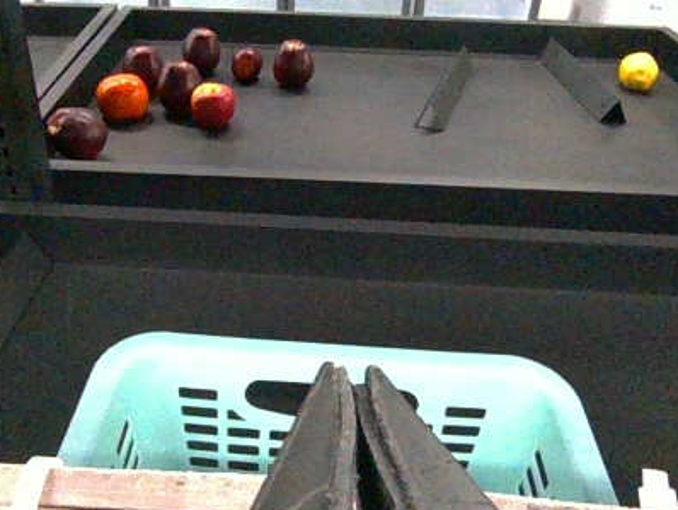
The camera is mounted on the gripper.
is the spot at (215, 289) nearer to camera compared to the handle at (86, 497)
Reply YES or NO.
NO
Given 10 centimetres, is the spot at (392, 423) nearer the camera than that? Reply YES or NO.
YES
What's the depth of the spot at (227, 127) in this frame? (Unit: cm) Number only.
117.2
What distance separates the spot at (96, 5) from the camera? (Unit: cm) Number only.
153.1
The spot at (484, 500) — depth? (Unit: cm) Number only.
7.3
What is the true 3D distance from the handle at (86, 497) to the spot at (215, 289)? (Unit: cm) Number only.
57.3
